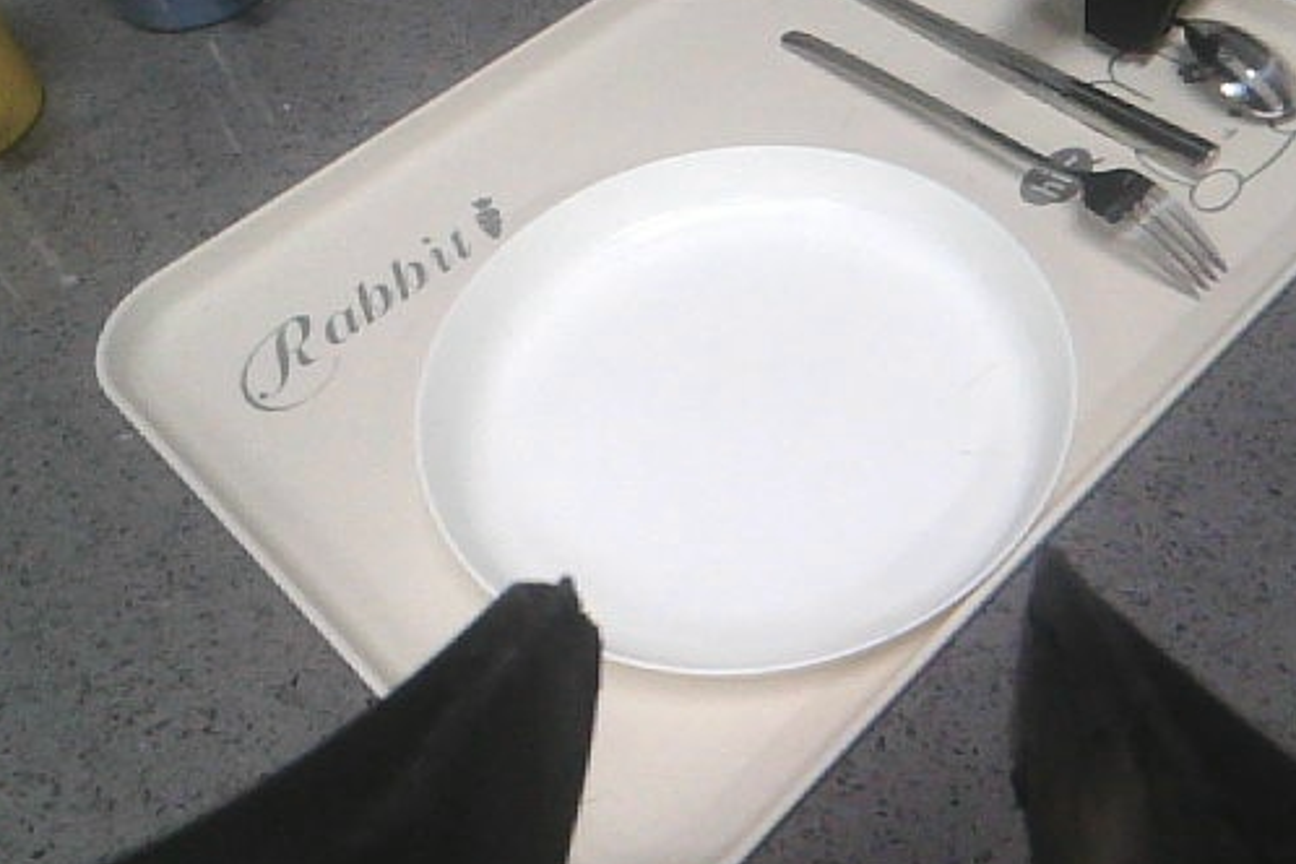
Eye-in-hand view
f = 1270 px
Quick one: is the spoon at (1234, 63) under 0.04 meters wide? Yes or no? Yes
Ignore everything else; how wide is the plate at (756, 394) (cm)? 18.2 centimeters
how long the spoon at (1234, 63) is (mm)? 52 millimeters
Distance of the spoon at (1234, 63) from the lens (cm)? 44.2 centimeters
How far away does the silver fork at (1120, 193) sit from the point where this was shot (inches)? 15.7 inches
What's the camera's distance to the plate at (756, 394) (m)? 0.374 meters
